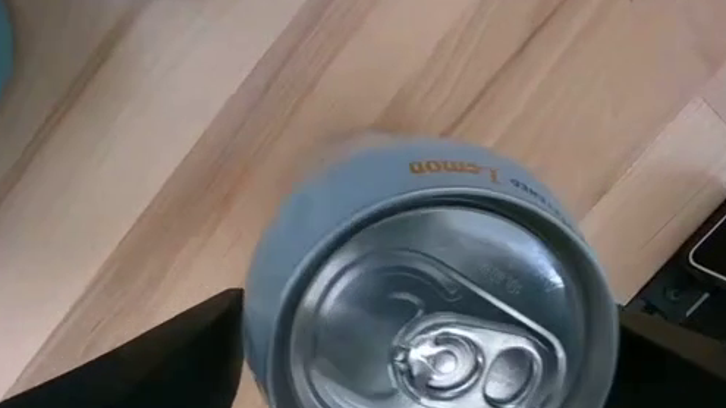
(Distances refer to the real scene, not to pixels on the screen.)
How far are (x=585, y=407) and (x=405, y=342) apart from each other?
3.2cm

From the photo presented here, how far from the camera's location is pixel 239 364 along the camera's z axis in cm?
9.9

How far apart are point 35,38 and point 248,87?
76 mm

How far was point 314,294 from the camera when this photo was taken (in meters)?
0.07

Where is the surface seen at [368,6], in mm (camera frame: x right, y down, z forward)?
(2, -72, 178)

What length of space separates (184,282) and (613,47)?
0.19 metres

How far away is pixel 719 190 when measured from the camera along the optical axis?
0.678ft

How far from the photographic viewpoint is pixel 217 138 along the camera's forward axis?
180mm

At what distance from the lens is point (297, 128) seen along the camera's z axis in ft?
0.60

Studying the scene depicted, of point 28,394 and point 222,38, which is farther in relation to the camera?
point 222,38

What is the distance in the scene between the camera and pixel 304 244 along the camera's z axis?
0.242 ft

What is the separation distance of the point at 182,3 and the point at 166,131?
0.05 meters

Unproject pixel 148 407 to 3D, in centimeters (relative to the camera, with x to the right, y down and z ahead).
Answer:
(-3.0, 2.8, 6.4)

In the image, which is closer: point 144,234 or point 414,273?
point 414,273

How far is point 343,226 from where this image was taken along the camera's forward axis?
0.07 meters

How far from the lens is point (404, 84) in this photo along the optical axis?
18.4cm

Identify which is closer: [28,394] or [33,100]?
[28,394]

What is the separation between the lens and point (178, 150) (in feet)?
0.59

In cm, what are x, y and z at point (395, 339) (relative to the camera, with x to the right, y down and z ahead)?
(0.5, 2.1, 7.4)

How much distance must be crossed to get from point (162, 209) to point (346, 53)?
3.62 inches

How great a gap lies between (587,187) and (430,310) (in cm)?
15.2
